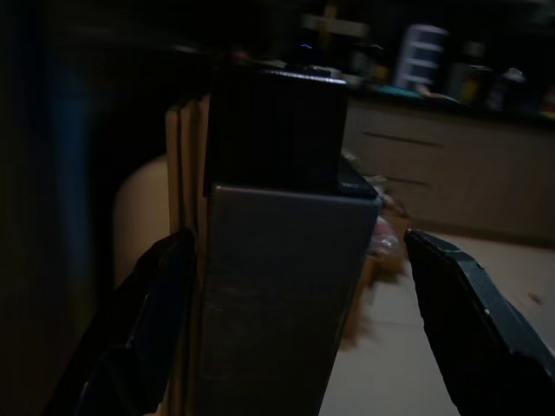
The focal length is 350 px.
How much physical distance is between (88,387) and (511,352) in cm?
7.6

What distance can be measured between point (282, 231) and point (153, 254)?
0.035 metres

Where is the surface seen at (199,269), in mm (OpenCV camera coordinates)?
(-24, 19, 107)

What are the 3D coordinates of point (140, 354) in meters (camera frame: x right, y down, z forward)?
(-0.028, 0.029, 0.070)

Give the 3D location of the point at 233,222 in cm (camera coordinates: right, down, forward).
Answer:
(-1.3, 0.4, 9.7)

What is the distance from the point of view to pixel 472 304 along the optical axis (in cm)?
7.5

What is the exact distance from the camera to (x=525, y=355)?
6.4cm

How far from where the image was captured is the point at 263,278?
10.7 cm

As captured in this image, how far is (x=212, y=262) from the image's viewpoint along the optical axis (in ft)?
0.333

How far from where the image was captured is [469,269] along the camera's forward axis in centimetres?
8.1

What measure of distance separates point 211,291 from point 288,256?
2.6 centimetres

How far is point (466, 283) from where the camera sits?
0.256 feet

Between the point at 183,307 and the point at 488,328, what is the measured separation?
72mm

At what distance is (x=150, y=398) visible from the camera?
75 millimetres

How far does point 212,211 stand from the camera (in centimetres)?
9.7

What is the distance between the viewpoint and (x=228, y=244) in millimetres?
100

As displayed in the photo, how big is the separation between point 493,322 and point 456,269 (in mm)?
16
